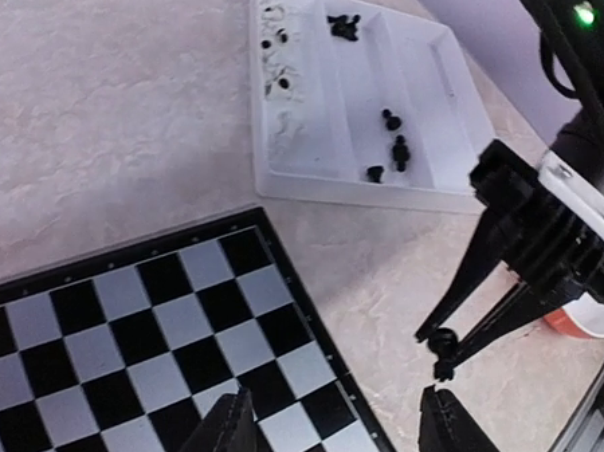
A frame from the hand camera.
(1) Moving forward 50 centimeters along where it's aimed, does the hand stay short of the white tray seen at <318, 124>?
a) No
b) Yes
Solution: a)
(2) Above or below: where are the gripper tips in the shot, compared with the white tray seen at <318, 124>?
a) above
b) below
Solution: b)
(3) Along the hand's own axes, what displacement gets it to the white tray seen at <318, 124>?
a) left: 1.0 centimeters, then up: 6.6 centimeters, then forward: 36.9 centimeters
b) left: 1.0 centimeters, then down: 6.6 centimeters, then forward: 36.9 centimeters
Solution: b)
